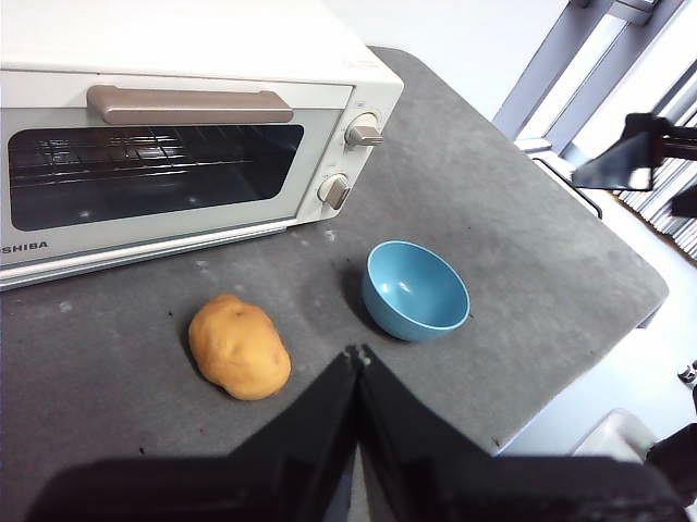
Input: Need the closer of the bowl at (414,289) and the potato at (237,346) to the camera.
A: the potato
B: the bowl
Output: A
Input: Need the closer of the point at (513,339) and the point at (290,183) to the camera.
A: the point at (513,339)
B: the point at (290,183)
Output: B
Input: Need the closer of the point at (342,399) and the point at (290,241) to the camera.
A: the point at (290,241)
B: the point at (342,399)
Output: B
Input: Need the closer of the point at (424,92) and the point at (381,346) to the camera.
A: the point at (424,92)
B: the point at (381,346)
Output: B
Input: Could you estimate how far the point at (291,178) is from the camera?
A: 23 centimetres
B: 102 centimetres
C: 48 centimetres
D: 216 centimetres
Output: C
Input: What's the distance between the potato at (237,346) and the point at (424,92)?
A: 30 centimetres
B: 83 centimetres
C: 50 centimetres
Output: B
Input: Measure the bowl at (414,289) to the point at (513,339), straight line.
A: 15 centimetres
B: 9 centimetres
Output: A
